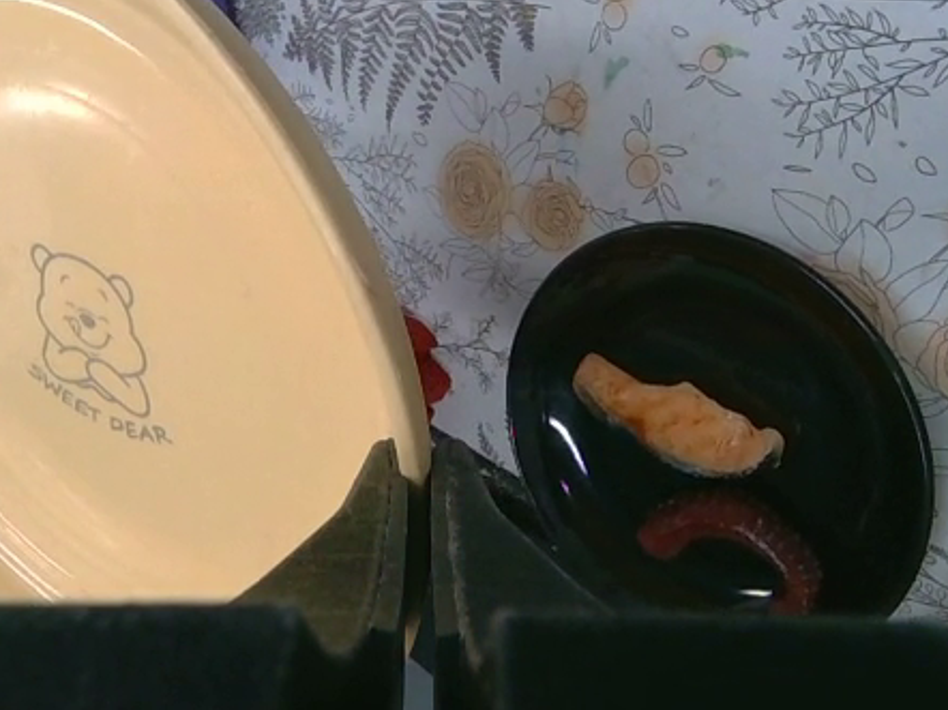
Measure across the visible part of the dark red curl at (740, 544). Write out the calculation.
Actual span ~ 5.3 cm
Edge pixels: (659, 508), (819, 581)
Span in the image = sqrt((819 - 659)**2 + (581 - 508)**2) = 176 px
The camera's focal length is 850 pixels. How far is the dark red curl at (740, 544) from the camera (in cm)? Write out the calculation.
Distance from the camera = focal length * actual span / span in the image = 850 * 5.3 / 176 = 25.6 cm
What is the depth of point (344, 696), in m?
0.045
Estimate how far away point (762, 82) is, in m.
0.245
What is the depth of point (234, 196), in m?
0.149
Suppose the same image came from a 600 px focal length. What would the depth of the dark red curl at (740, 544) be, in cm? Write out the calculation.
Distance from the camera = focal length * actual span / span in the image = 600 * 5.3 / 176 = 18.1 cm
